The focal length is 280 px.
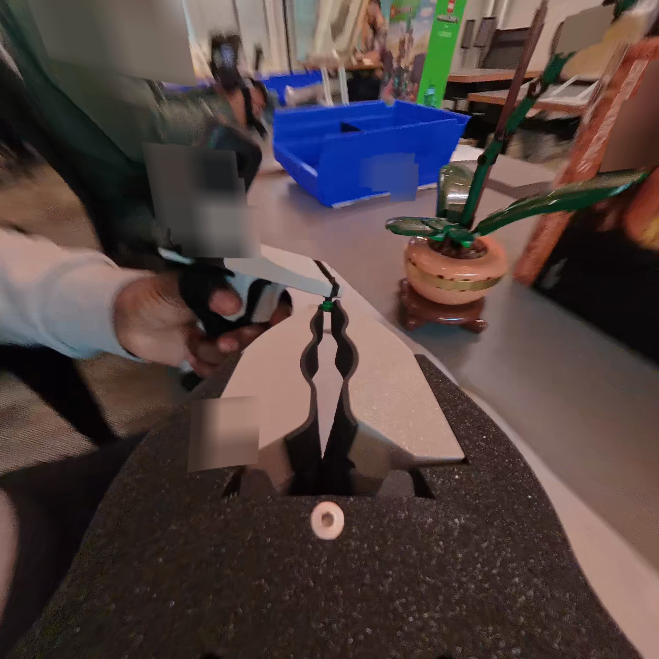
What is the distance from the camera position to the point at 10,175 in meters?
3.070

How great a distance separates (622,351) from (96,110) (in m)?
0.987

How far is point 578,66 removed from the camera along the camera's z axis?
1404 millimetres

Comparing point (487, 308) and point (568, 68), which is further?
point (568, 68)

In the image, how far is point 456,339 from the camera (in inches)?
9.96

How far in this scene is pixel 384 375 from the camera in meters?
0.086

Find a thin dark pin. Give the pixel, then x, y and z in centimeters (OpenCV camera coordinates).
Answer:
(326, 273), at (-0.1, -2.8, 13.6)

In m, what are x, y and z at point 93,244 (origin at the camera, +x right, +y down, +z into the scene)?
(-1.590, -0.569, 1.860)

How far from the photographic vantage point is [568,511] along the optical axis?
0.513ft

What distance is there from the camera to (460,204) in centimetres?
23.2

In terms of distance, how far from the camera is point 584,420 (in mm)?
194

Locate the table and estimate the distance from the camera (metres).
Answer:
(534, 392), 0.212 metres

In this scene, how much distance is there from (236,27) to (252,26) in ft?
0.905

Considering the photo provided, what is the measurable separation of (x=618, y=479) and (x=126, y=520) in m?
0.248

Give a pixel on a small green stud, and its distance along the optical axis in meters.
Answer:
(326, 307), 0.130 meters

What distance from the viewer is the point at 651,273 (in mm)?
209

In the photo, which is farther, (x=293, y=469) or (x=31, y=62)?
(x=31, y=62)

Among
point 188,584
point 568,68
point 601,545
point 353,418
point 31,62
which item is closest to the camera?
point 188,584

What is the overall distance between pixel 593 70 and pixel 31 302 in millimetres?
2305

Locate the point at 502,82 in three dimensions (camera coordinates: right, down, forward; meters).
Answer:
(1.221, -1.745, 1.954)
